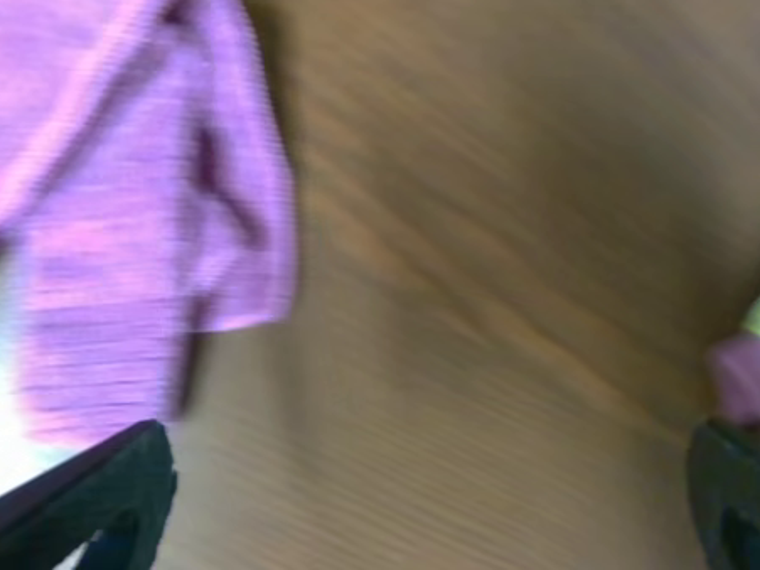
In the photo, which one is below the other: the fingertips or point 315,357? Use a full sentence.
The fingertips appear below point 315,357 in the photo.

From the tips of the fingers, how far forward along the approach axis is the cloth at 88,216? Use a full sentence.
Ignoring sideways offset, the cloth at 88,216 is ahead of the fingertips along the approach axis by 5.4 inches.

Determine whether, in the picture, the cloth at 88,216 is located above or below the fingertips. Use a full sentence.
The cloth at 88,216 appears above the fingertips in the picture.

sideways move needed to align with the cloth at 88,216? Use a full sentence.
To be in line with the cloth at 88,216, the fingertips should slide 5.4 inches left.

